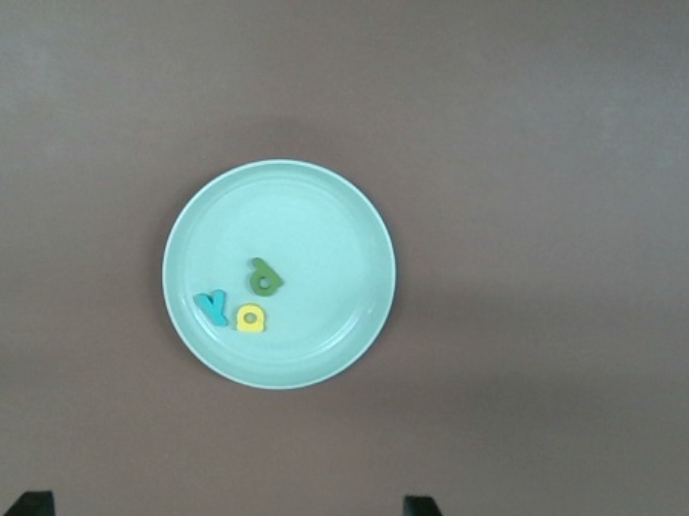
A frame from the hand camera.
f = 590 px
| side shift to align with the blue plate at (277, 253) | right: 1.8cm |
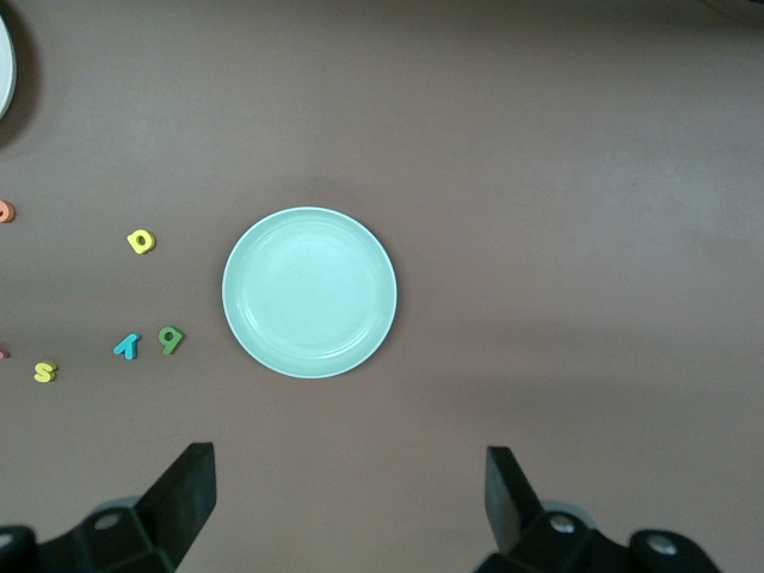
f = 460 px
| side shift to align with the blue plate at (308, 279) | left: 7.6cm |
